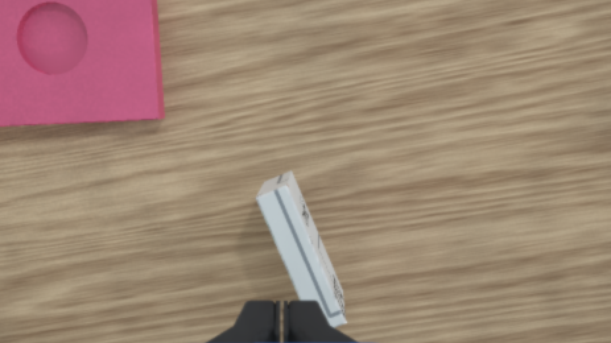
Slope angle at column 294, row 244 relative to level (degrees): 0 degrees
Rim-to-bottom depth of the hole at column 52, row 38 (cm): 0.5 cm
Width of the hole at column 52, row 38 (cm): 2.8 cm
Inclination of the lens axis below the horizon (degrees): 81 degrees
